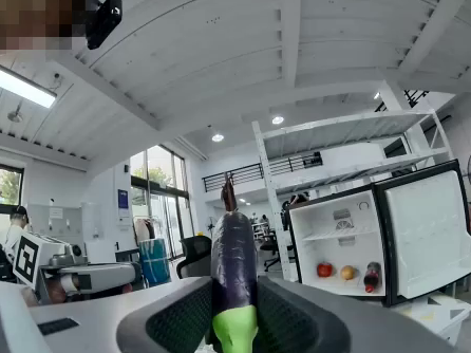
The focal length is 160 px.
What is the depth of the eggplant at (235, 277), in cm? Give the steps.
Real size ≈ 3.2 cm
Edges: (211, 278), (257, 277)
Size in the image = √((257 - 211)² + (278 - 277)²) = 46 px
Depth = focal length × real size / size in the image = 160 × 3.2 / 46 = 11.1 cm
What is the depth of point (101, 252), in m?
2.139
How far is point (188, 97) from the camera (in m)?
1.825
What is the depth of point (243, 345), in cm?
7.7
